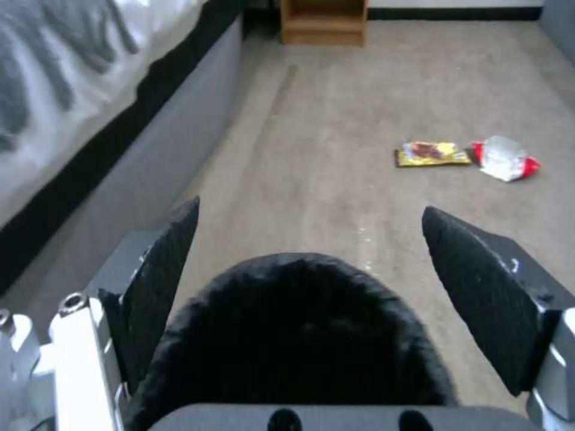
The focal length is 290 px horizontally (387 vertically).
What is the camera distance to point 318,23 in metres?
1.40

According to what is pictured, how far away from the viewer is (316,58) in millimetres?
1321

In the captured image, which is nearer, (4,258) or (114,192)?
(4,258)

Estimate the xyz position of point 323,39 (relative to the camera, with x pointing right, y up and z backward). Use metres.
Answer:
(0.172, 0.634, -1.406)

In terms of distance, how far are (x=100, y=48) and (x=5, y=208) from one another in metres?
0.20

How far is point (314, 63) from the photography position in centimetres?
129.6

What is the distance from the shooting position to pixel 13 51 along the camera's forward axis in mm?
321

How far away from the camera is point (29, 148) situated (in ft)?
1.11

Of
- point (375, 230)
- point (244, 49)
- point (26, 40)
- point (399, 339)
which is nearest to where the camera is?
point (399, 339)

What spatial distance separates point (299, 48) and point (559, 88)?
3.334 feet

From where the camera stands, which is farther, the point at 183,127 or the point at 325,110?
the point at 325,110

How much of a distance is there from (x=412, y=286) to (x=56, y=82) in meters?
0.64

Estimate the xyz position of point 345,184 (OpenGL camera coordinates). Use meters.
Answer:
(0.158, 0.061, -0.797)

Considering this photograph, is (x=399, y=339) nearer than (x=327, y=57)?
Yes

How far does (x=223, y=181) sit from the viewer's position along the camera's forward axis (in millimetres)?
835

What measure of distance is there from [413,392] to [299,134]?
775mm

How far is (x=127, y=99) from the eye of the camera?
54.0 centimetres

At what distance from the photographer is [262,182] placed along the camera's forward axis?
32.36 inches

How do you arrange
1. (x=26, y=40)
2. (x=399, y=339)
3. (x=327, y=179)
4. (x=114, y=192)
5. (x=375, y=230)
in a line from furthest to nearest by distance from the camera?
(x=327, y=179) → (x=375, y=230) → (x=114, y=192) → (x=26, y=40) → (x=399, y=339)

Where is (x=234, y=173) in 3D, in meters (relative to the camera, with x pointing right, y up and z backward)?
(-0.154, 0.089, -0.851)

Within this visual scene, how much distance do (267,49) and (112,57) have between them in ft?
3.51

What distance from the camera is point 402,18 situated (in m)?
1.56

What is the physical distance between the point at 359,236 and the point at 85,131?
1.821 feet
